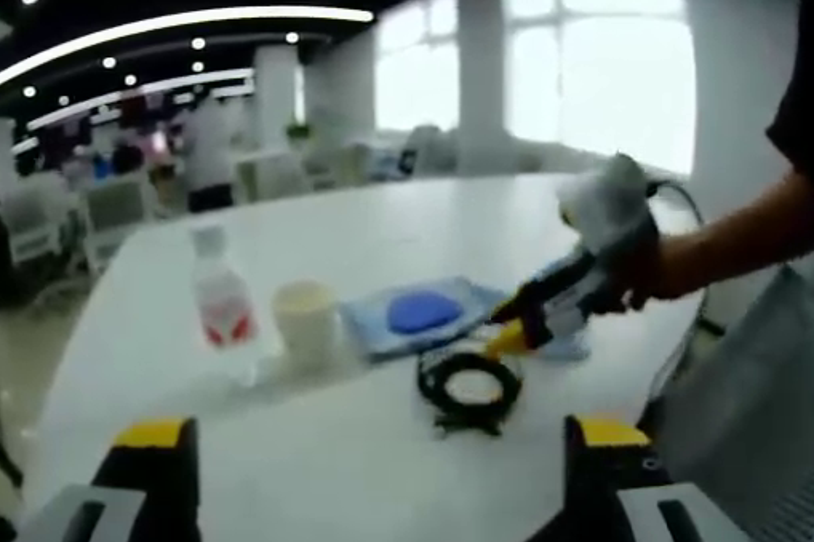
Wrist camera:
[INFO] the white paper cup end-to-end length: 10 centimetres
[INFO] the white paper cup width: 6 centimetres
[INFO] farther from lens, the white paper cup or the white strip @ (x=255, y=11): the white strip
